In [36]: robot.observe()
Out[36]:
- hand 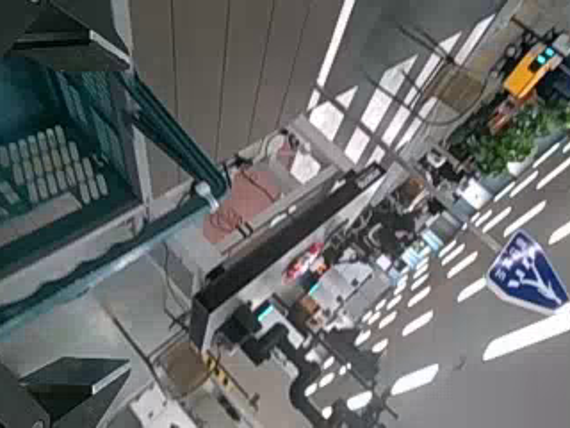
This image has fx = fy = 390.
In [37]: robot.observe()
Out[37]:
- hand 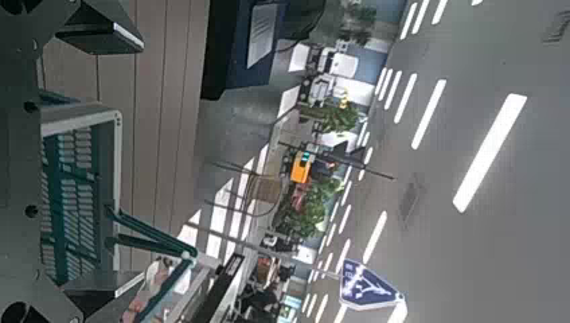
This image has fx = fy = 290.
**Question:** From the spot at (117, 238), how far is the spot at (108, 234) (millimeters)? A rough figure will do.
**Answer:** 12

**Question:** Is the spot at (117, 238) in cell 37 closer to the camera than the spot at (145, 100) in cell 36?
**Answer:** no

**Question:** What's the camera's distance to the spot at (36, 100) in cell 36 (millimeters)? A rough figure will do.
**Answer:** 413

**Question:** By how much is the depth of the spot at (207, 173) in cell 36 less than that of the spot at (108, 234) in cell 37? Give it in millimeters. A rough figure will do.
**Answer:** 83

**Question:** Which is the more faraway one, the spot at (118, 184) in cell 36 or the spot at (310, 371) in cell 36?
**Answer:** spot at (310, 371) in cell 36

